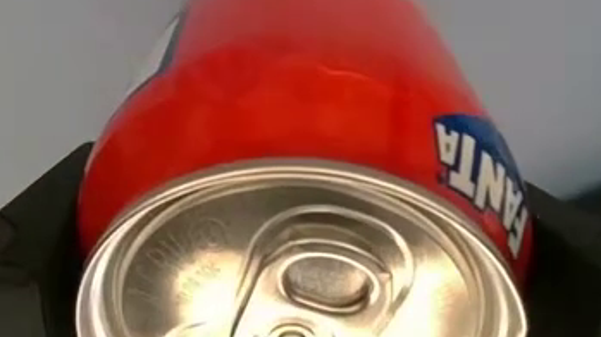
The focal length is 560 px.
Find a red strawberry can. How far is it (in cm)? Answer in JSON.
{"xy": [305, 226], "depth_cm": 7.1}
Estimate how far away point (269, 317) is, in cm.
7.7
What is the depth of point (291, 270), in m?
0.07
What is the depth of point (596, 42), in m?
0.21
